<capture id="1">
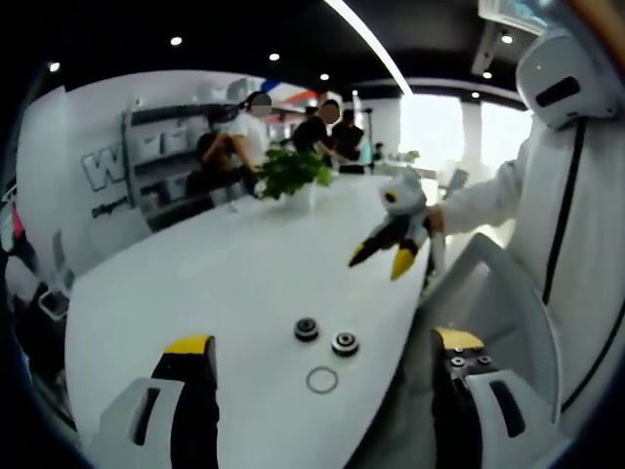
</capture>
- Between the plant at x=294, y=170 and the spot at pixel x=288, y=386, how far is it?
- It's about 0.790 m.
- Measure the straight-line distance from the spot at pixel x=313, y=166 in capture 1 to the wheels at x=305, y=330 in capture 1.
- Looks like 0.712 m.
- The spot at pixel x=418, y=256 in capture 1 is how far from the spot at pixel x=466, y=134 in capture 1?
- About 5.246 m.
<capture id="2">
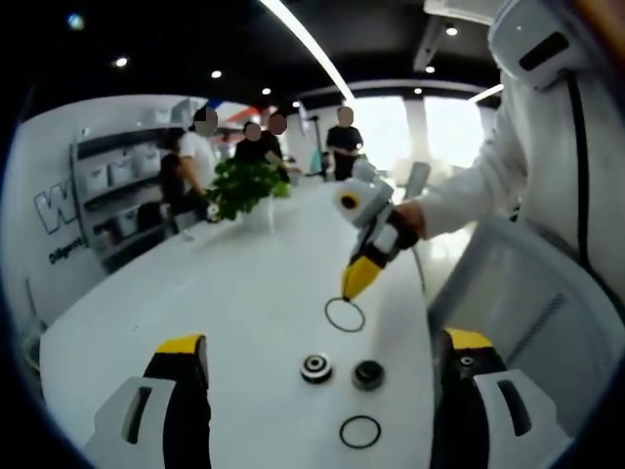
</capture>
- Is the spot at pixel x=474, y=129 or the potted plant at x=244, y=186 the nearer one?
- That's the potted plant at x=244, y=186.
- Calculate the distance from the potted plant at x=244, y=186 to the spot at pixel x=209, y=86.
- Straight line: 3.268 m.
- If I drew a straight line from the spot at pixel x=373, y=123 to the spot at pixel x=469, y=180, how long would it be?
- The distance is about 5.315 m.
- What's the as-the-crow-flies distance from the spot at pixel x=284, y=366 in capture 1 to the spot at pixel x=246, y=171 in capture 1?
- About 1.472 m.
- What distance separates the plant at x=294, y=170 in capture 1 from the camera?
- It's roughly 0.846 m from the lens.
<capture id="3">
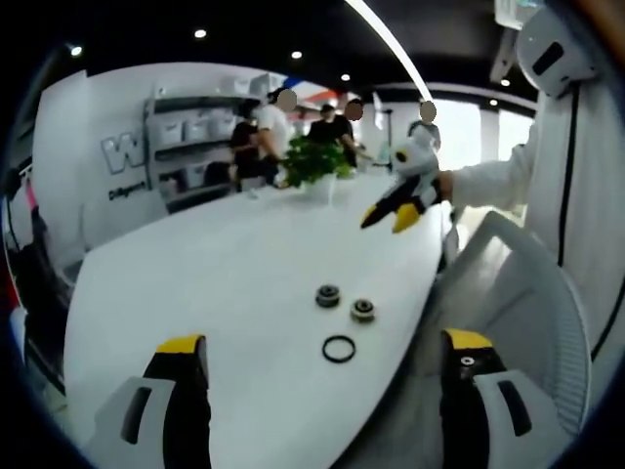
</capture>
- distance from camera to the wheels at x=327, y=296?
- The camera is 0.337 m from the wheels at x=327, y=296.
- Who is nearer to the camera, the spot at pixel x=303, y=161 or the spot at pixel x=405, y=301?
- Closer: the spot at pixel x=405, y=301
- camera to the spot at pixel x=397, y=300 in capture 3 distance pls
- Roughly 0.341 m.
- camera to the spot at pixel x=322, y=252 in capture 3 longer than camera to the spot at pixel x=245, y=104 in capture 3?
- No.
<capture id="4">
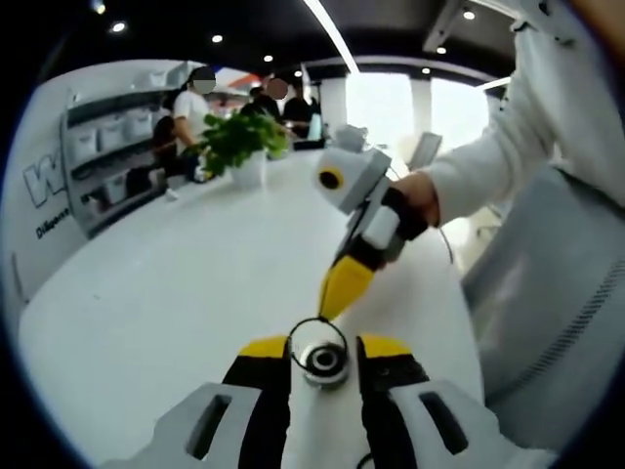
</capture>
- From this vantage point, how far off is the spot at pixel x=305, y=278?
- 0.270 m from the camera.
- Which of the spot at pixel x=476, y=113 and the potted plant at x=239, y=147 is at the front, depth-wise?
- The closer one is the potted plant at x=239, y=147.
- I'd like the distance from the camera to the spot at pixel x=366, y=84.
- Around 4.028 m.
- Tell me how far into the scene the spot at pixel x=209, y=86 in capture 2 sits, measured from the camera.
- Looks like 2.398 m.
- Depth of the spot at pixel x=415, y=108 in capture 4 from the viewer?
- Somewhere near 3.976 m.
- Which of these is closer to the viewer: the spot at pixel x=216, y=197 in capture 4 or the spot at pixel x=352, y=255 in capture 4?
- The spot at pixel x=352, y=255 in capture 4, by the look of it.
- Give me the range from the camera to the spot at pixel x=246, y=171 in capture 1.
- I'd say 1.457 m.
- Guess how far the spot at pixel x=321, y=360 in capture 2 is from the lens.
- 0.237 m from the camera.
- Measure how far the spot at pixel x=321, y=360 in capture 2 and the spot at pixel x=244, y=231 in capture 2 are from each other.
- About 0.733 m, straight-line.
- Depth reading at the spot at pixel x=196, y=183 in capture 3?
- 2.023 m or so.
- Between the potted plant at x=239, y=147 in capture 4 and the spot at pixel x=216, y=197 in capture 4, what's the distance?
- About 0.195 m, straight-line.
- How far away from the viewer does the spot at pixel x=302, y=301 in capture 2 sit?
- 0.393 m from the camera.
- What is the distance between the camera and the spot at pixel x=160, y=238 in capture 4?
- The spot at pixel x=160, y=238 in capture 4 sits about 0.406 m away.
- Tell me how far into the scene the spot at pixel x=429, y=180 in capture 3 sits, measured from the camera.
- That's 0.295 m.
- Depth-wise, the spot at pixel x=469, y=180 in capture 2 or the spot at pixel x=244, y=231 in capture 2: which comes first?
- Closer: the spot at pixel x=469, y=180 in capture 2
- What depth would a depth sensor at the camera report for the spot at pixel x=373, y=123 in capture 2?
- Close to 4.596 m.
